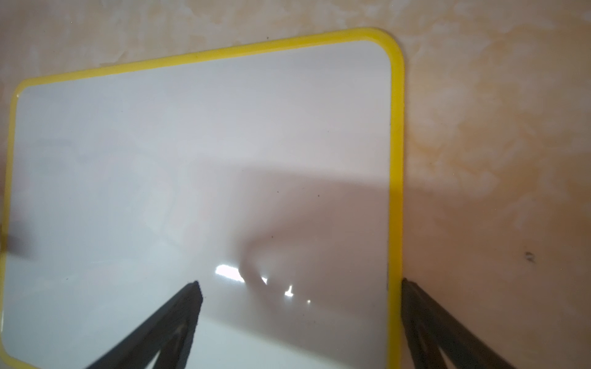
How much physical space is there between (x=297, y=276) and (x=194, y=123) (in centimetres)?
10.8

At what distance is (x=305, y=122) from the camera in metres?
0.114

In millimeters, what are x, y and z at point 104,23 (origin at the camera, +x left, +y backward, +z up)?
(148, -160, 114)

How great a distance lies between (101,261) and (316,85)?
0.184 m

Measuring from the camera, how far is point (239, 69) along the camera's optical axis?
0.414 ft

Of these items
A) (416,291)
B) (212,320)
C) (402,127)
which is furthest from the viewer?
(212,320)

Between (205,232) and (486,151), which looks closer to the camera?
(486,151)

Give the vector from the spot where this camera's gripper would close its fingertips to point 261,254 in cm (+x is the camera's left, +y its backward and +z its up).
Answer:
(2.0, -2.4, 1.1)

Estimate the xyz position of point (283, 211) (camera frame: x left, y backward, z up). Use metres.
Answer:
(0.006, -0.116, -0.016)

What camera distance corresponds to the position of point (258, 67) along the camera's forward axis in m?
0.123

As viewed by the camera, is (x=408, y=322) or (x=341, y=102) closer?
(x=408, y=322)

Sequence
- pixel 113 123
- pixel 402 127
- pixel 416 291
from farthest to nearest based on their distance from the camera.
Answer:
pixel 113 123 → pixel 402 127 → pixel 416 291

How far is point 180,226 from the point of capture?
13.2cm

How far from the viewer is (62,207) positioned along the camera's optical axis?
15.9 centimetres

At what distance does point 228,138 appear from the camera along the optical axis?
0.411 ft

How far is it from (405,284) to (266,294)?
7.3 cm

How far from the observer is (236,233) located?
12.3 centimetres

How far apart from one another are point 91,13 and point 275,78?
0.562 feet

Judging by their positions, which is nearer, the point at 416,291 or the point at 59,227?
the point at 416,291

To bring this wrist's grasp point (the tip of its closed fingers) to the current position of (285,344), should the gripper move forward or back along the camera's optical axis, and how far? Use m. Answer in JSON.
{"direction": "forward", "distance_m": 0.019}

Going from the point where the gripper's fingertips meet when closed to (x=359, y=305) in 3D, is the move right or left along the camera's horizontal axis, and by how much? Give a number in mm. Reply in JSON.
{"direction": "right", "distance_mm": 32}

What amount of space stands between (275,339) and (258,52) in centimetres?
15.5

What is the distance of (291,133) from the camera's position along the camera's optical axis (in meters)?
0.116

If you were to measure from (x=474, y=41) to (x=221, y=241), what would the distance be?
163mm

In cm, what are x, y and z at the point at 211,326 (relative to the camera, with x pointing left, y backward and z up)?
(5.1, -12.6, -8.3)

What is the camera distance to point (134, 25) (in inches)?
5.96

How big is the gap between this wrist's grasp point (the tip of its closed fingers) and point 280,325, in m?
0.033
